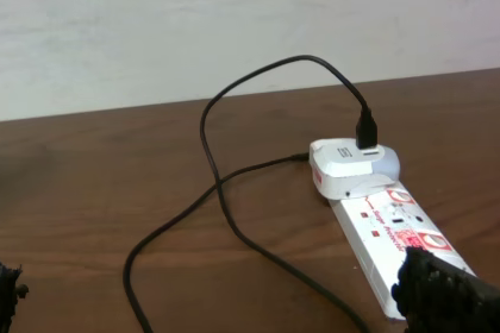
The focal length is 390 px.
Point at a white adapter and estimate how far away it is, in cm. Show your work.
Pixel: (354, 171)
Endpoints: (314, 170), (399, 165)
Size in pixels = √((399 - 314)² + (170 - 165)²) = 85 px
Physical size ≈ 7.0 cm
Distance from the camera = focal length × physical size / size in pixels = 390 × 7.0 / 85 = 32.1 cm
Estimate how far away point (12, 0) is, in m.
0.534
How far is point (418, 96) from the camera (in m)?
0.529
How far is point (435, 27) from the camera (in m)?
0.554
